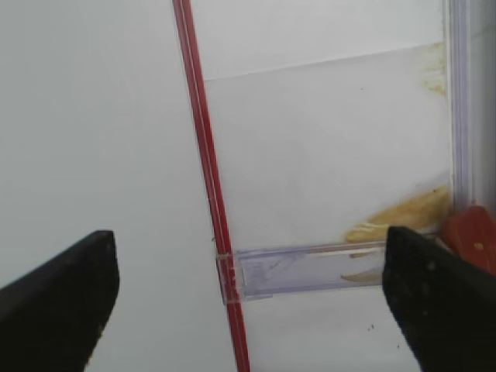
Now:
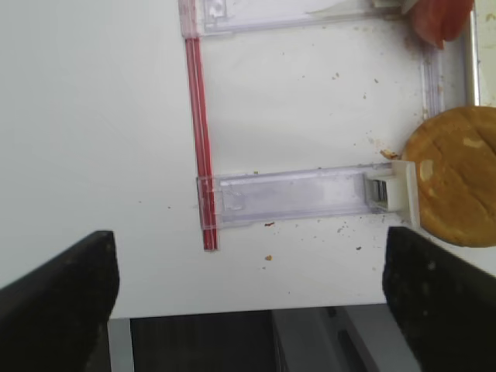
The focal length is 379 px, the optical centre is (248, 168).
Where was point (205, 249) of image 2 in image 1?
out of view
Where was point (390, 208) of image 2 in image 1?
out of view
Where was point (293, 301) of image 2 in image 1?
out of view
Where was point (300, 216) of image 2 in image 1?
out of view
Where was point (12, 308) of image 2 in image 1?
on the gripper
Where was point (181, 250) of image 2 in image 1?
out of view
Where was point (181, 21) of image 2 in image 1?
[221, 283]
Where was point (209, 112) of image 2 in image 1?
[251, 356]
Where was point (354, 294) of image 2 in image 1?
out of view
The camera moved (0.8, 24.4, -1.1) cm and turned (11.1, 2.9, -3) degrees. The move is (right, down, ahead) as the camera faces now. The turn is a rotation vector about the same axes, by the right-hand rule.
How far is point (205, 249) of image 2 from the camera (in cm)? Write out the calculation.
In image 1: out of view, so can't triangulate
Depth by eye ~ 28.4 cm
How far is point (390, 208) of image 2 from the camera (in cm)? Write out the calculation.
In image 1: out of view, so can't triangulate
Depth by eye ~ 23.2 cm
